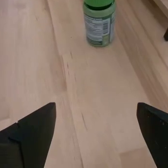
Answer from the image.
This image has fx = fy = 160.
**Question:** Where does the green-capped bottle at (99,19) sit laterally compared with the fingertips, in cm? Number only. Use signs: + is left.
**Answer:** -1.2

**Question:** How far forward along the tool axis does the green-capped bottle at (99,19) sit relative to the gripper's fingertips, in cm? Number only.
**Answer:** 15.4

